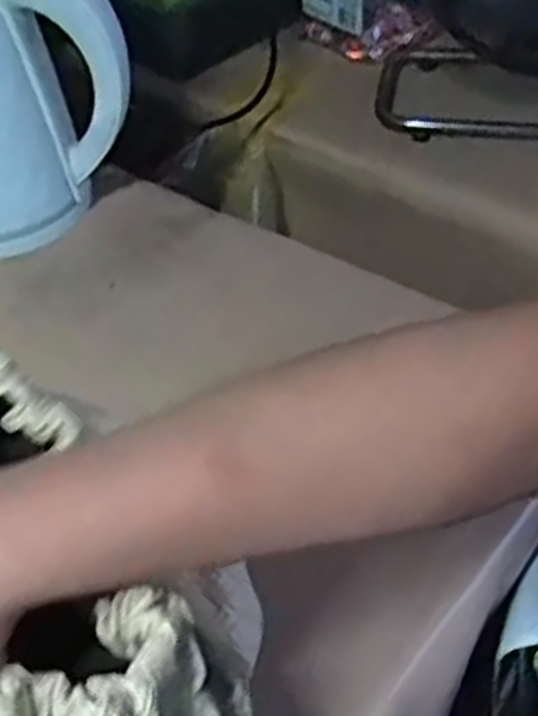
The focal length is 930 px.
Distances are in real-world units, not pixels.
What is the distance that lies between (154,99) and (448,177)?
12.04 inches

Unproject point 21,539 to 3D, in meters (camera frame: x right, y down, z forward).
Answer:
(-0.071, 0.053, 0.268)

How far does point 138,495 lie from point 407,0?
2.850 ft

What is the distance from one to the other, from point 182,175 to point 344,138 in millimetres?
165

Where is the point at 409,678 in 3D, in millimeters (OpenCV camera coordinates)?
(76, 175, 493)

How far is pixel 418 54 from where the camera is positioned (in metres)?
0.98

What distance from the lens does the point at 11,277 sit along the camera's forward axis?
75.2cm

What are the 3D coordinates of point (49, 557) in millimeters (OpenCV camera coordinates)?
(-64, 59, 271)

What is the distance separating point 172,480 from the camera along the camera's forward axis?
0.28 metres

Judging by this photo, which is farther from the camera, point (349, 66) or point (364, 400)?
point (349, 66)

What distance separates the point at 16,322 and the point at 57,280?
0.06 metres

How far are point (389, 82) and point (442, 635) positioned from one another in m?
0.60

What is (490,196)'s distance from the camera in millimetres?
807

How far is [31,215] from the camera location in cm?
76.1

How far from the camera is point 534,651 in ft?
1.84

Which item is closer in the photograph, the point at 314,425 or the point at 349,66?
the point at 314,425

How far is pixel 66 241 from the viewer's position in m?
0.79

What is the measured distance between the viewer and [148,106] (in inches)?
36.92

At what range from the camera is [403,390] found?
294 millimetres

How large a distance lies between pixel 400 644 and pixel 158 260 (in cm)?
37.2
